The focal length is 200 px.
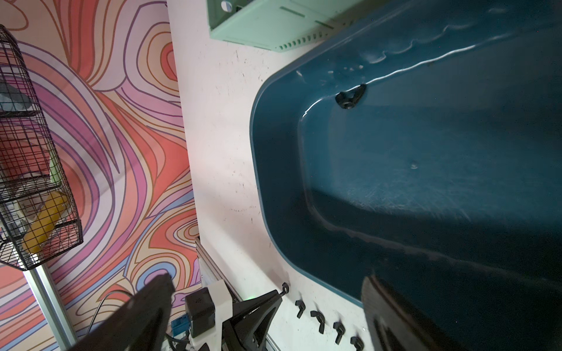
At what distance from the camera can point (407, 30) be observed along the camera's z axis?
0.387ft

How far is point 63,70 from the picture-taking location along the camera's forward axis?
431 millimetres

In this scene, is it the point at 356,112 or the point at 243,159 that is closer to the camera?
the point at 356,112

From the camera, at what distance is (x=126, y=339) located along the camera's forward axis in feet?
0.214

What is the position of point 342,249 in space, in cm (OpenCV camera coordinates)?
(7.2, 7.0, 19.9)

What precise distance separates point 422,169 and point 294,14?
14.0 centimetres

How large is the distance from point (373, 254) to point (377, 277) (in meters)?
0.115

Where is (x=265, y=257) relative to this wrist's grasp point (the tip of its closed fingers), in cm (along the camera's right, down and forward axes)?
(-1.1, 9.0, 26.5)

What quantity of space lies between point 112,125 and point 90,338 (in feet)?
1.927

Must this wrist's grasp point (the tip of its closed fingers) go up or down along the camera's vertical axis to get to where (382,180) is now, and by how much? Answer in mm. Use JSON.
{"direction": "up", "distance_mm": 46}

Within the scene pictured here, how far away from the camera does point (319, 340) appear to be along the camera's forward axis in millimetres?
289

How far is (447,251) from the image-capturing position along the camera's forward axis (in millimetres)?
146

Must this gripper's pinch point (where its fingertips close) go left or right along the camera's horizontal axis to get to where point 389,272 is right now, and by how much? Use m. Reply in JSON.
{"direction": "right", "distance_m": 0.104}

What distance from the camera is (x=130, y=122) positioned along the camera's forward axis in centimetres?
52.3

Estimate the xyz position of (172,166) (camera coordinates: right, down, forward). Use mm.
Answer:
(-307, -26, 611)

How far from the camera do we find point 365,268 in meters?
0.177

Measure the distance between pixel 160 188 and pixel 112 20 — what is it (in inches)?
16.03

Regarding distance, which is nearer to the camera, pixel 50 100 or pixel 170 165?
pixel 50 100

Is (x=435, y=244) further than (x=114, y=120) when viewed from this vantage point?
No

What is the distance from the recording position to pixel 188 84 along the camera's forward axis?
0.474 meters

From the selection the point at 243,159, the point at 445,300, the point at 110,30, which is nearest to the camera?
the point at 445,300

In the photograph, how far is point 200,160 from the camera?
514mm

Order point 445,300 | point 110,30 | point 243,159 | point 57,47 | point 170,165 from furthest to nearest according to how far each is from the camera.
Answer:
point 170,165 > point 110,30 > point 57,47 > point 243,159 > point 445,300

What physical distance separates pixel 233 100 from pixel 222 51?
0.079 m

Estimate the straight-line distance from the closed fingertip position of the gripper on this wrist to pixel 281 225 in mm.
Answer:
131

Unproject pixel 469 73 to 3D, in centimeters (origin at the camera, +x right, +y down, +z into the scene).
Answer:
(12.1, -5.8, 11.9)

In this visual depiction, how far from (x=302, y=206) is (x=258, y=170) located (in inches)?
2.84
